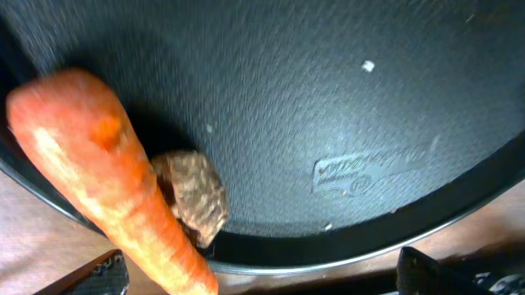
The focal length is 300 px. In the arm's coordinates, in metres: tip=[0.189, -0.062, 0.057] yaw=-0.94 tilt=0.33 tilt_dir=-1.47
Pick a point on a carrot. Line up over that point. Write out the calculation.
Carrot: at (68, 120)
Going straight down, the gripper lands at: (224, 149)
Error right in the image ≈ -0.049 m
Error up in the image ≈ 0.041 m
Image right, in the arm's axes = (cos(yaw), sin(yaw)) = (cos(-0.94), sin(-0.94)) = (0.590, -0.808)
Image up, in the arm's axes = (-sin(yaw), cos(yaw)) = (0.808, 0.590)
Move = error right × image right + error up × image up = -0.049 × (0.590, -0.808) + 0.041 × (0.808, 0.590) = (0.004, 0.064) m
Target = tip + move = (0.189, -0.062) + (0.004, 0.064) = (0.193, 0.002) m
Distance to move = √(0.004² + 0.064²) = 0.064 m
Lined up before moving (within 0.02 m)? 0.064 ≥ 0.02, so no
